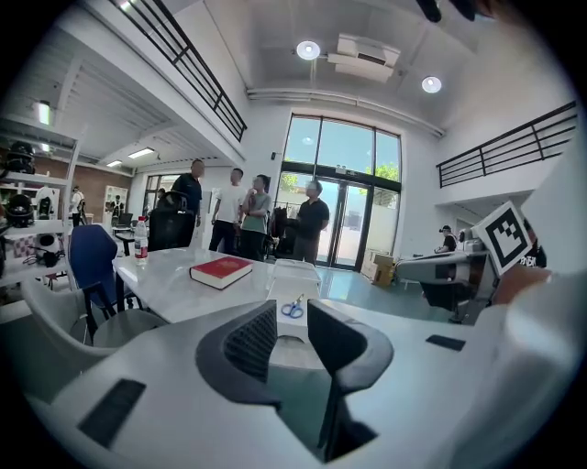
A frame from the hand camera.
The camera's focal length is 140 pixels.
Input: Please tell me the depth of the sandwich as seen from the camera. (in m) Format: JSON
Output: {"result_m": null}
